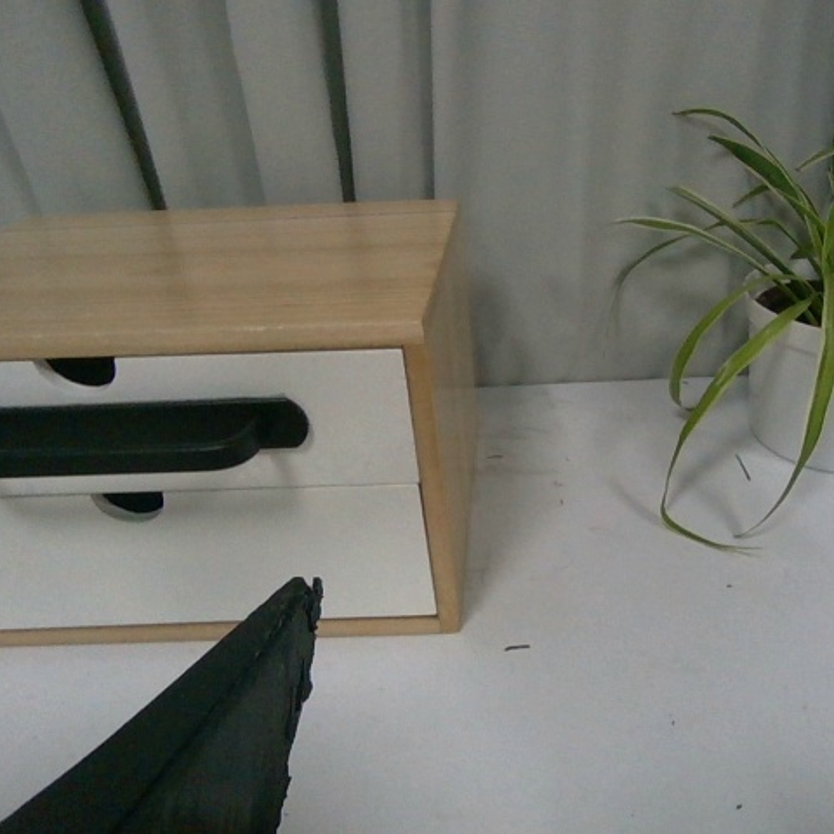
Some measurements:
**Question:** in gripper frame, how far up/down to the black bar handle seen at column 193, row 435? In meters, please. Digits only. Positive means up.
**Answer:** -0.098

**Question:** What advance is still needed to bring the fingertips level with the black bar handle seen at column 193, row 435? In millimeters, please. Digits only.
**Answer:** 203

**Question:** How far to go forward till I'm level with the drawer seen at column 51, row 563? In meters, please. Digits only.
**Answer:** 0.227

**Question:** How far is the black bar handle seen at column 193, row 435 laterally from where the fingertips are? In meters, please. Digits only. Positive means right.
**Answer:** -0.160

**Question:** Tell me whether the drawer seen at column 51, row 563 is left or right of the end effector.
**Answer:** left

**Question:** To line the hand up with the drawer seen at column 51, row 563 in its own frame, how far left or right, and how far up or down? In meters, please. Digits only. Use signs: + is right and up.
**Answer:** -0.277, -0.199

